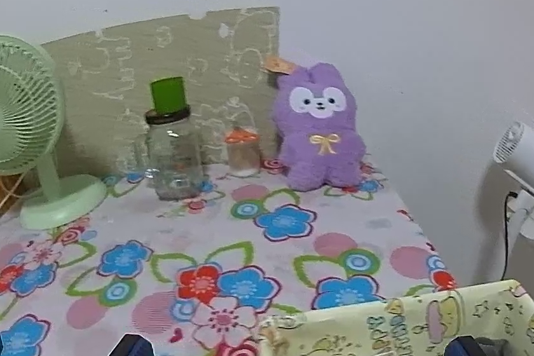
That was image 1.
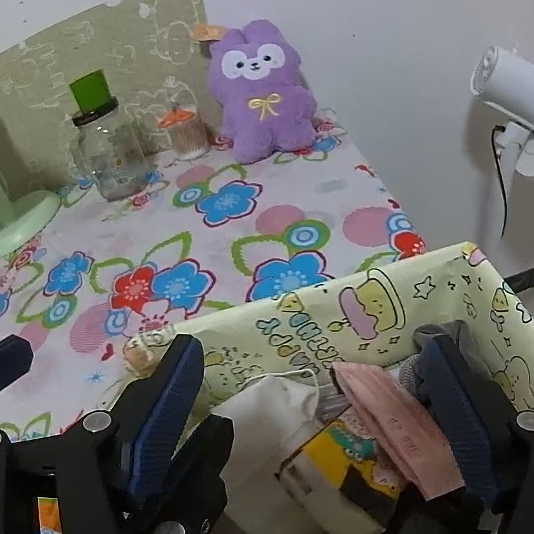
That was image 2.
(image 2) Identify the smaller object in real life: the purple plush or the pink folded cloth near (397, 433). The pink folded cloth
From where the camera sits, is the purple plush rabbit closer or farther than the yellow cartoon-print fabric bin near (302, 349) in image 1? Farther
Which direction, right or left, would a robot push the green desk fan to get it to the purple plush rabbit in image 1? Right
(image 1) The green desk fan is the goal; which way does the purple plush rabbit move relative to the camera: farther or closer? Closer
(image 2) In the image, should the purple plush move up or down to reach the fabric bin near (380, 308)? Down
